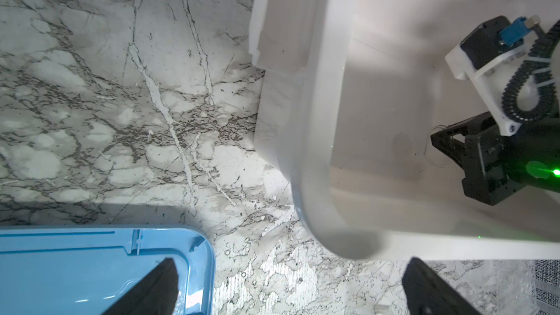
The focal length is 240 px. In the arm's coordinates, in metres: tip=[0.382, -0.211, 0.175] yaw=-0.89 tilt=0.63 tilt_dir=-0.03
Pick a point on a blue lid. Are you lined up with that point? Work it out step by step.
Blue lid: at (28, 282)
Going straight down, the gripper lands at: (218, 190)
Error right in the picture ≈ -0.141 m
Error up in the picture ≈ -0.050 m
Picture right, in the arm's axes = (cos(yaw), sin(yaw)) = (cos(-0.89), sin(-0.89)) = (0.629, -0.777)
Picture up, in the arm's axes = (-sin(yaw), cos(yaw)) = (0.777, 0.629)
Move = error right × picture right + error up × picture up = -0.141 × (0.629, -0.777) + (-0.050) × (0.777, 0.629) = (-0.128, 0.078) m
New position = tip + move = (0.382, -0.211) + (-0.128, 0.078) = (0.254, -0.133) m
Length of the move = √((-0.128)² + 0.078²) = 0.150 m
Lined up (within 0.02 m)? 0.150 ≥ 0.02, so no
